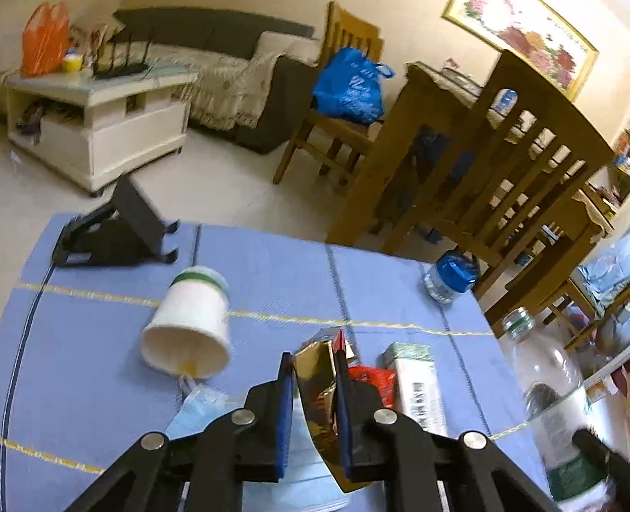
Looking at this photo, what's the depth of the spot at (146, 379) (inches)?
7.4 in
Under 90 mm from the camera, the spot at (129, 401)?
No
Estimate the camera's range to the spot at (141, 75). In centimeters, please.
84.4 cm
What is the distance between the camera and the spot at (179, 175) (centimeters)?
118.3 cm
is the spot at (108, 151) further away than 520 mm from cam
Yes
